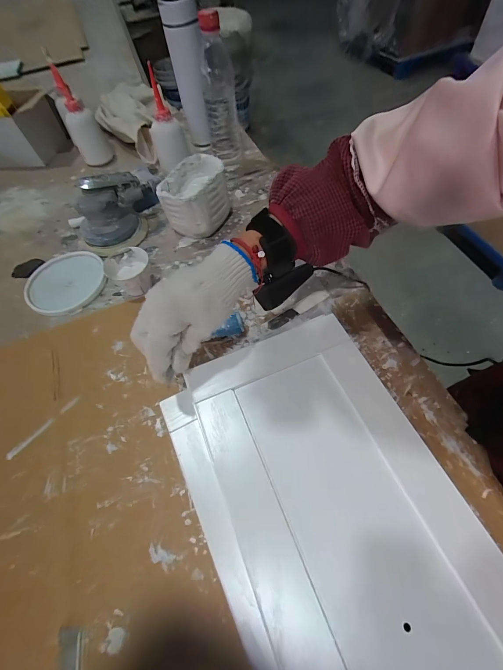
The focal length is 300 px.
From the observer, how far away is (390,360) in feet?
1.178

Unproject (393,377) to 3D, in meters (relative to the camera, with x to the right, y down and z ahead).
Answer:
(0.166, 0.050, 0.347)

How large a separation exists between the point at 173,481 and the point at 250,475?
0.306 ft

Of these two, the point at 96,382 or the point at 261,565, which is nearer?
the point at 261,565

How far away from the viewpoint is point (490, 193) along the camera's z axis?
207 millimetres

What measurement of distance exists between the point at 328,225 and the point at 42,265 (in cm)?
47.3

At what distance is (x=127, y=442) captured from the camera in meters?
0.331

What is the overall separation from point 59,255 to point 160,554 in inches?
18.78

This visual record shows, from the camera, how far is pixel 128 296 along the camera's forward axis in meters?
0.449

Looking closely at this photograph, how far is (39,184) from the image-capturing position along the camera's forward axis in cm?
64.1

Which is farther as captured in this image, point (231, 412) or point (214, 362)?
point (214, 362)

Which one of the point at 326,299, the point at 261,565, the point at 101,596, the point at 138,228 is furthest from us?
the point at 138,228

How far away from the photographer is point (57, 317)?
1.431ft

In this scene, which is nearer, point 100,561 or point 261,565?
point 261,565

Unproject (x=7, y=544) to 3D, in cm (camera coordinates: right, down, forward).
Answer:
(-23.6, 20.4, 28.6)

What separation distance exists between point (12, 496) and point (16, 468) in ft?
0.091

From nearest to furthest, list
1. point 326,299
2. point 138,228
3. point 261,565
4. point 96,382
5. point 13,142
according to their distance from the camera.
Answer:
1. point 261,565
2. point 96,382
3. point 326,299
4. point 138,228
5. point 13,142

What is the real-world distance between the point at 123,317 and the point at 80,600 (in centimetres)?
30.6

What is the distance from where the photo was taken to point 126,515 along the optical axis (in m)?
0.292

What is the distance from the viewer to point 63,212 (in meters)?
0.575

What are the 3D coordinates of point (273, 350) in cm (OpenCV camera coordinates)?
(2.4, 1.6, 31.9)

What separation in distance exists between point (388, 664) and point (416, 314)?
134.7 cm

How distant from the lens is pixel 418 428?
1.044ft
